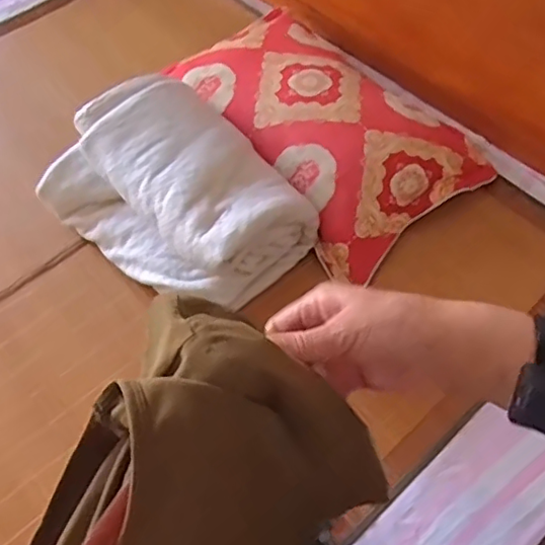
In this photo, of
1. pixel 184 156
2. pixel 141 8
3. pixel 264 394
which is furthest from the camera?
pixel 141 8

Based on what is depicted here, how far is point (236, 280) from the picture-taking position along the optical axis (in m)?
1.074

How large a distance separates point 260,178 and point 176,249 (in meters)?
0.194

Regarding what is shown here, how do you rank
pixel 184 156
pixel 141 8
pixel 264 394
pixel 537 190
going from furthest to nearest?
pixel 141 8 > pixel 537 190 > pixel 184 156 > pixel 264 394

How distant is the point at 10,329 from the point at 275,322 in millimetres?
821

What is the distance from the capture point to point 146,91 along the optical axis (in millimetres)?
1109

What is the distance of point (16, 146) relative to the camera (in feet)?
4.463

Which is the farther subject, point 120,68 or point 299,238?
point 120,68

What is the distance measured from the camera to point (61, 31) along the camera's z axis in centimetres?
155.1

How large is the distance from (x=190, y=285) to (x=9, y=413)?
370mm

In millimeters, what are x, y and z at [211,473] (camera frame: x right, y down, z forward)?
(-34, 110, 335)

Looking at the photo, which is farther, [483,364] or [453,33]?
[453,33]

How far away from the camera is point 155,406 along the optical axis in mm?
315

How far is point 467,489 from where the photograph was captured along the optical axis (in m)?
0.983

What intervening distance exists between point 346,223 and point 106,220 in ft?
1.464

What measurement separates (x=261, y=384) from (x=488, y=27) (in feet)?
3.652

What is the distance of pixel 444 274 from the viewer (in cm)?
115.1

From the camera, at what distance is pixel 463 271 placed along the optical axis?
1.147 meters

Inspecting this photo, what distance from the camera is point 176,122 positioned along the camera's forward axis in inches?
44.29

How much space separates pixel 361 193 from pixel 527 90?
40.1cm

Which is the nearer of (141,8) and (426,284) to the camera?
(426,284)

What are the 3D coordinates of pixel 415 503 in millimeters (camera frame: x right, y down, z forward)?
(217, 350, 922)

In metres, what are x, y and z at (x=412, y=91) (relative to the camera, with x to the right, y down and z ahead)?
(0.326, -0.420, 1.435)
